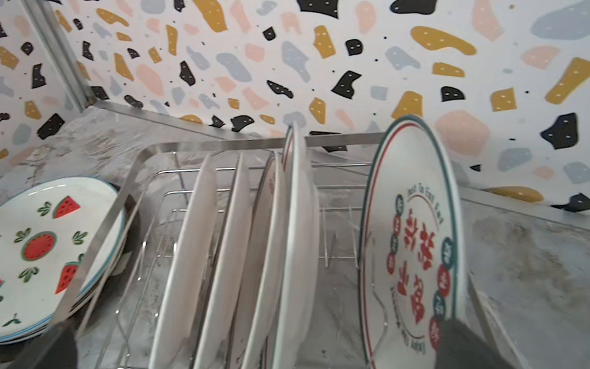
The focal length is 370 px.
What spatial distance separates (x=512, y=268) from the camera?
40.8 cm

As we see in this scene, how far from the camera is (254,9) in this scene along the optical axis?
0.45 meters

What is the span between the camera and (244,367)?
236 millimetres

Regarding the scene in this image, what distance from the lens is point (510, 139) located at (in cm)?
44.3

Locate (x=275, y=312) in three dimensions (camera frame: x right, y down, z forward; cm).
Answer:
(-1.3, 6.9, 22.9)

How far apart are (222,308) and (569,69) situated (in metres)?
0.38

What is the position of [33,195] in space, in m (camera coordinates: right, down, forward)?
(-0.357, 0.015, 0.471)

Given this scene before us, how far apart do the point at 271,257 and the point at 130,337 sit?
247 mm

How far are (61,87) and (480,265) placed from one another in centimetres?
76.3

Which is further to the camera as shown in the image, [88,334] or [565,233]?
[565,233]

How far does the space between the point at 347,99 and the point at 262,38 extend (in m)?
0.14

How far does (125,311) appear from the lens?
40.4 centimetres

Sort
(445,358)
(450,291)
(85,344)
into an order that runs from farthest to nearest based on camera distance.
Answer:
(85,344) → (450,291) → (445,358)

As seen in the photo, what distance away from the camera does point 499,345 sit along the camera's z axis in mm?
362

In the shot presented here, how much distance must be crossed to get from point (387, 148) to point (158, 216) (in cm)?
31.3

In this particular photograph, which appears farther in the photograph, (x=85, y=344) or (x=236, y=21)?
(x=236, y=21)

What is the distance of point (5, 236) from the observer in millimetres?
441

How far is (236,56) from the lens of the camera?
20.27 inches

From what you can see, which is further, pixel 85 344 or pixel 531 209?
pixel 531 209

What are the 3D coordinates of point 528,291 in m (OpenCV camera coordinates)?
(0.219, 0.091, 0.391)

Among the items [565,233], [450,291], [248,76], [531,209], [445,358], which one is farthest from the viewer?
[248,76]

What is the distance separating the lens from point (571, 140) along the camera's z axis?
16.43 inches

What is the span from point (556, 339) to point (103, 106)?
0.76 metres
